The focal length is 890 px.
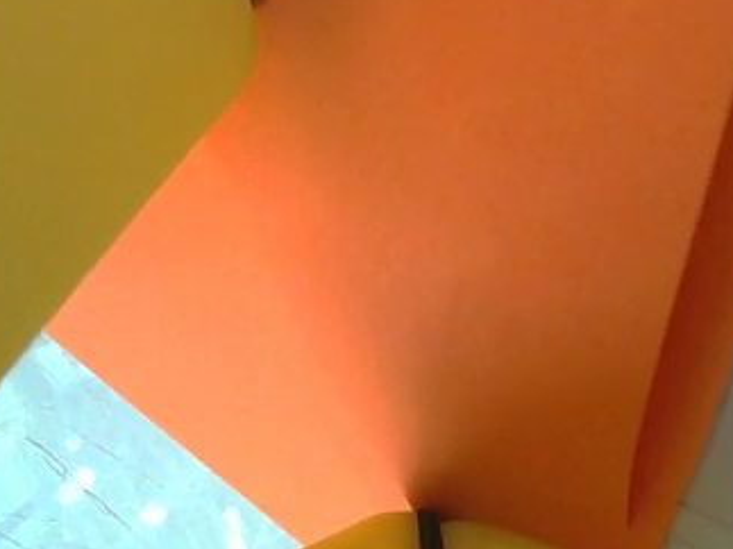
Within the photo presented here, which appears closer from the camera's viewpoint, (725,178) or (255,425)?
(725,178)

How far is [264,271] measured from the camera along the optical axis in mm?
94

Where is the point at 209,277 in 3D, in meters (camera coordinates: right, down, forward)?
(-0.017, 0.000, 0.102)

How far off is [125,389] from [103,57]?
9.0cm

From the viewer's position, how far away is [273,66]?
0.254 ft

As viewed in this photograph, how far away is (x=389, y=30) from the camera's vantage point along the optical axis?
6.7 cm

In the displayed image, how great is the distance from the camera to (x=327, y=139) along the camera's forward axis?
7.8 cm

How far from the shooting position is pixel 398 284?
8.1cm

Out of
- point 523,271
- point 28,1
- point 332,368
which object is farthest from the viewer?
point 332,368

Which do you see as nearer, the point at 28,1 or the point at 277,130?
the point at 28,1

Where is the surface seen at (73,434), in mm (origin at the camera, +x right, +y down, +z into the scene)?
(-49, 27, 156)

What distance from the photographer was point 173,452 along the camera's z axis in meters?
0.130

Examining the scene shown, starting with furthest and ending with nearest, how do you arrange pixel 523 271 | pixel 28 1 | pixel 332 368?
pixel 332 368 → pixel 523 271 → pixel 28 1

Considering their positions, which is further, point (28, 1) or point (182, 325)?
point (182, 325)

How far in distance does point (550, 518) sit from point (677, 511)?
0.014 metres

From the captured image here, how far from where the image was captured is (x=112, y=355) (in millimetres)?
129

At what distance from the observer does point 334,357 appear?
0.092 m

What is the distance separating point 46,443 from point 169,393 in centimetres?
5.7

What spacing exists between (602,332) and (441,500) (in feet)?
0.105

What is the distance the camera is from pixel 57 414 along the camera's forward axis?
0.156m

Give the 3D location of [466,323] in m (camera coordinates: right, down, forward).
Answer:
(0.009, 0.004, 0.077)

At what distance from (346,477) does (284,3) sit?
53mm

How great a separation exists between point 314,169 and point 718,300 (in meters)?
0.038
